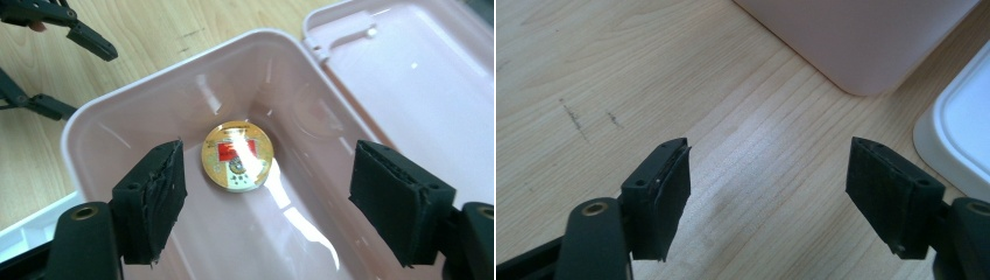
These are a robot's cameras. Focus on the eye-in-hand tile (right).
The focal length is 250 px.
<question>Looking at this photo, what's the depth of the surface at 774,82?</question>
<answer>176 millimetres</answer>
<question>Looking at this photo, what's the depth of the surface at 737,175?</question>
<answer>155 millimetres</answer>
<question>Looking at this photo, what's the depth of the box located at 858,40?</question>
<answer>135 millimetres</answer>
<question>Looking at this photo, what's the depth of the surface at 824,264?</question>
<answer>138 millimetres</answer>
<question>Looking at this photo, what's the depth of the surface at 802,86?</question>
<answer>174 millimetres</answer>
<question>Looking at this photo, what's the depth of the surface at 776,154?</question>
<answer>159 millimetres</answer>
